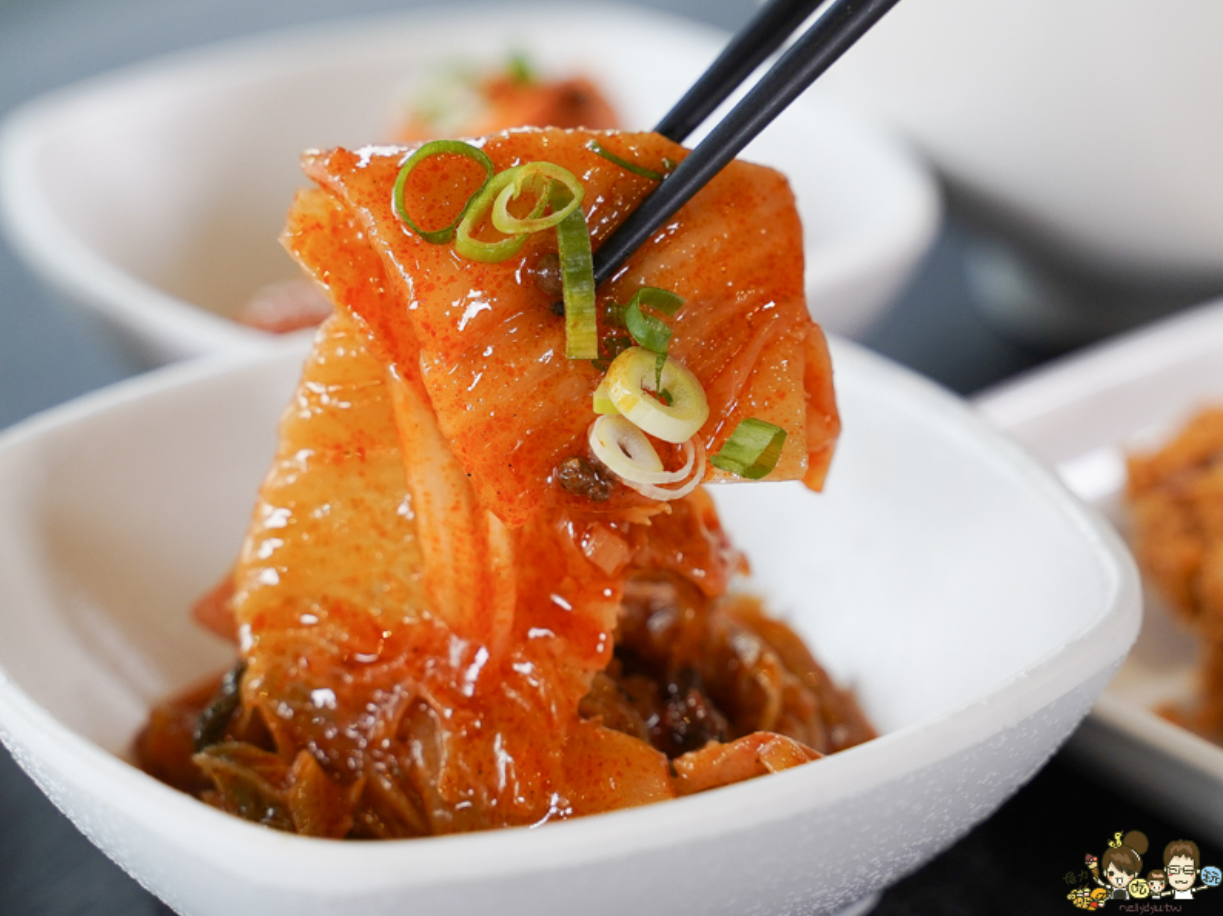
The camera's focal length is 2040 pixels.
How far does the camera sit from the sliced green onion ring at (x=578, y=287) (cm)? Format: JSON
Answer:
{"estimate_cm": 20.3}
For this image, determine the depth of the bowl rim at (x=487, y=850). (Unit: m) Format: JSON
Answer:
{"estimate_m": 0.178}
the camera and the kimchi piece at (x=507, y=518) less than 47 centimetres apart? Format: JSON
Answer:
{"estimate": true}
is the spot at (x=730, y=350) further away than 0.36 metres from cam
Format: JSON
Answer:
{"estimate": false}
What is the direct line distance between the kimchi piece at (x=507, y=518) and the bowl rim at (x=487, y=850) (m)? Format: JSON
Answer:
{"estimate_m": 0.042}
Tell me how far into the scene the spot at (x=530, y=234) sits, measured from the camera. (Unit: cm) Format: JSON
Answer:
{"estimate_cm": 20.5}
